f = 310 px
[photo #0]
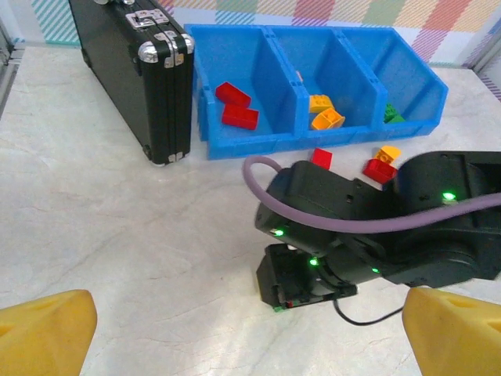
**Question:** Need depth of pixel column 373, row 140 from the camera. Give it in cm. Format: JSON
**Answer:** {"answer_cm": 58.9}

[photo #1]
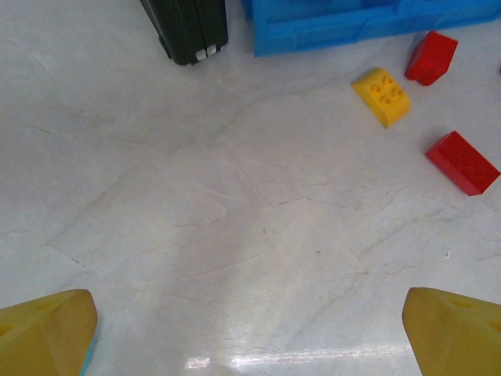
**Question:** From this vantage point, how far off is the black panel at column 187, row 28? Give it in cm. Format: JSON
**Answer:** {"answer_cm": 27.6}

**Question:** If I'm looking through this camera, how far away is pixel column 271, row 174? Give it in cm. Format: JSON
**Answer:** {"answer_cm": 33.3}

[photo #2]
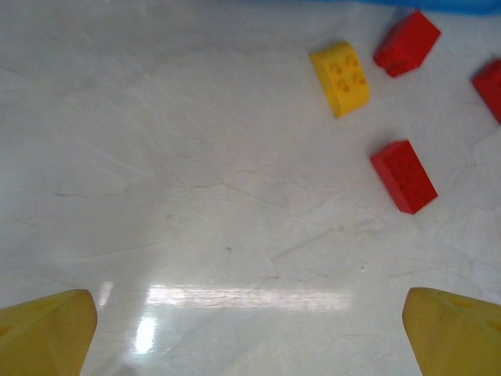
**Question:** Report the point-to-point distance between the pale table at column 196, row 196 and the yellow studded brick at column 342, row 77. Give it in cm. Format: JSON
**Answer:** {"answer_cm": 16.3}

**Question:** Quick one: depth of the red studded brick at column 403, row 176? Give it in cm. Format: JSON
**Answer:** {"answer_cm": 28.0}

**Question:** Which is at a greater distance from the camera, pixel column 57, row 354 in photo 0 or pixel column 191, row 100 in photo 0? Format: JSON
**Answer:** {"answer": "pixel column 191, row 100 in photo 0"}

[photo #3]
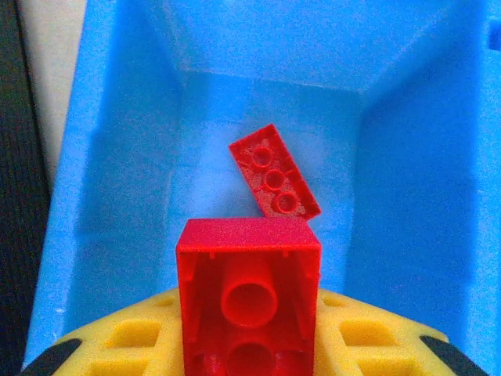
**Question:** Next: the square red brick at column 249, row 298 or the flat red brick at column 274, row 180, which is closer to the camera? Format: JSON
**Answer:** {"answer": "square red brick"}

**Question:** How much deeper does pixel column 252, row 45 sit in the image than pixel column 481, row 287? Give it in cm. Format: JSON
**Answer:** {"answer_cm": 7.4}

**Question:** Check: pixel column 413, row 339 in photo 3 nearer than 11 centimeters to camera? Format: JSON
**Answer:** {"answer": true}

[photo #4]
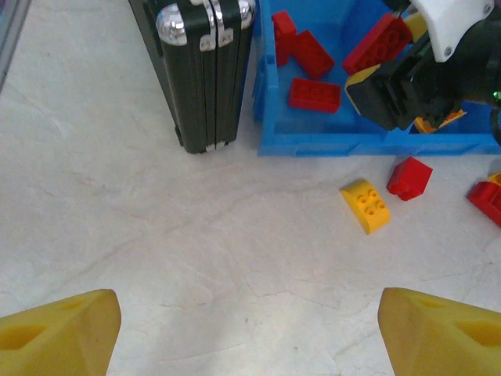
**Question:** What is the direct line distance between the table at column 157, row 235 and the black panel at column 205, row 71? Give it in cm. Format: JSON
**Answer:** {"answer_cm": 20.1}

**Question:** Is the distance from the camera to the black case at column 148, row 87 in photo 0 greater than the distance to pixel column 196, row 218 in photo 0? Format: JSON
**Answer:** {"answer": false}

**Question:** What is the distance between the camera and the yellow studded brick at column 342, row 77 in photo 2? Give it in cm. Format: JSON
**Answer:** {"answer_cm": 26.4}

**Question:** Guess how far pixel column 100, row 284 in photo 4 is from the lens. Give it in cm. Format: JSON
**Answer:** {"answer_cm": 32.9}

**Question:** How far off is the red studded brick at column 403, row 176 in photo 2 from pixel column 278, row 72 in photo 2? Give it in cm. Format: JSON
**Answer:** {"answer_cm": 14.8}

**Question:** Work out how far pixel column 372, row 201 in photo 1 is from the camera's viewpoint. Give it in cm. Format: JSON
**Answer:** {"answer_cm": 32.9}

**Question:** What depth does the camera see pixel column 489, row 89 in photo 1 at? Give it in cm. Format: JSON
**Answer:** {"answer_cm": 34.5}

